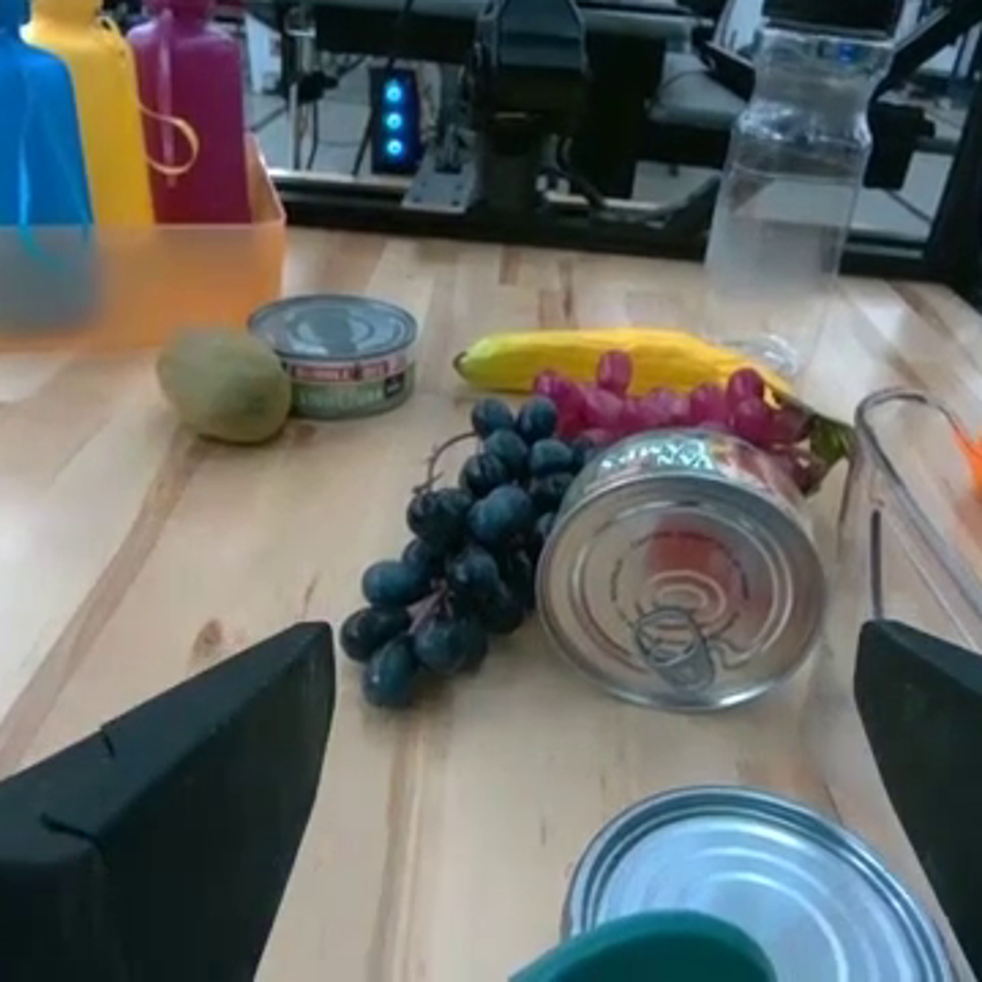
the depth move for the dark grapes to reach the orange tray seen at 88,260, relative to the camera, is farther
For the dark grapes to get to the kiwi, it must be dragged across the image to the left.
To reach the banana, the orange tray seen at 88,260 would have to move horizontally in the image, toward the right.
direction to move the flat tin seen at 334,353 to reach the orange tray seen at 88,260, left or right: left
